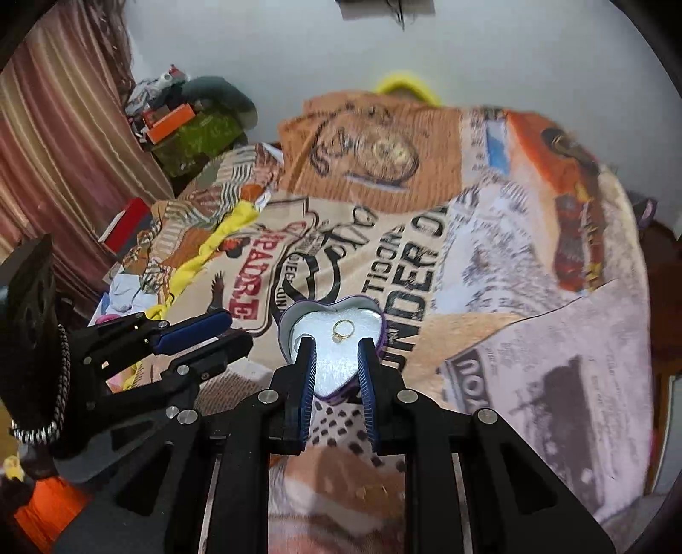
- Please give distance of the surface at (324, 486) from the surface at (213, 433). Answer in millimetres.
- 139 millimetres
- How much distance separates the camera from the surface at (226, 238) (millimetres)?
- 372 millimetres
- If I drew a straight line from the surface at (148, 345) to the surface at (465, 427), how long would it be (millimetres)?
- 172 millimetres
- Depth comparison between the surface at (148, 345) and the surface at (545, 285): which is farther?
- the surface at (545, 285)
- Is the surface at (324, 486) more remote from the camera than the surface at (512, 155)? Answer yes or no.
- no
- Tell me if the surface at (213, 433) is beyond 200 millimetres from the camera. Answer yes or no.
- no
